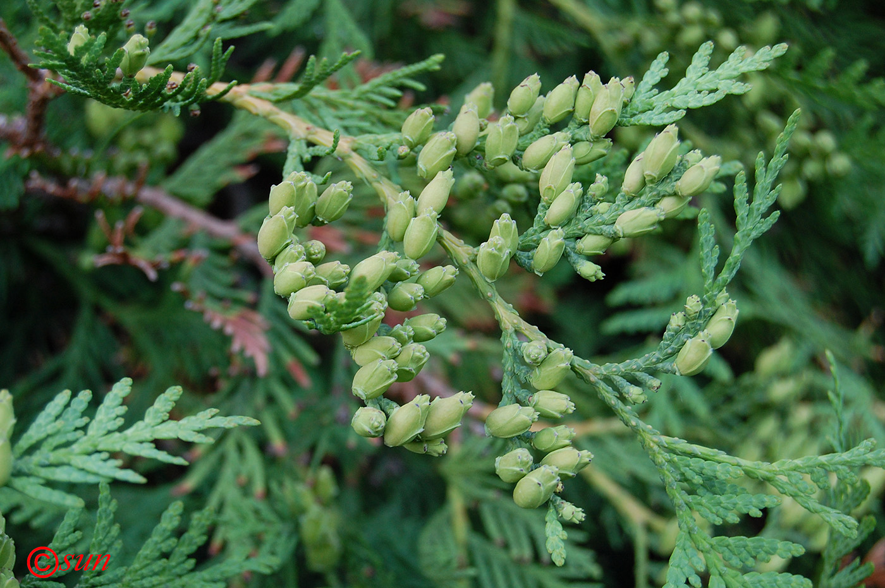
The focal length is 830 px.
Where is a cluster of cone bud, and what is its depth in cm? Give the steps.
Position in the image: (544, 439)
Edge pixels: (532, 508), (544, 343)
Apparent span = sqrt((544 - 532)**2 + (508 - 343)**2) = 165 px
Physical span ~ 2.3 cm
Distance = focal length * physical span / apparent span = 830 * 2.3 / 165 = 11.6 cm
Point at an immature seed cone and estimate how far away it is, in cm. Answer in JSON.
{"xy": [661, 155], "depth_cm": 11.7}
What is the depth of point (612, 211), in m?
0.120
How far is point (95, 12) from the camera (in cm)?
12.7
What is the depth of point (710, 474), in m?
0.114
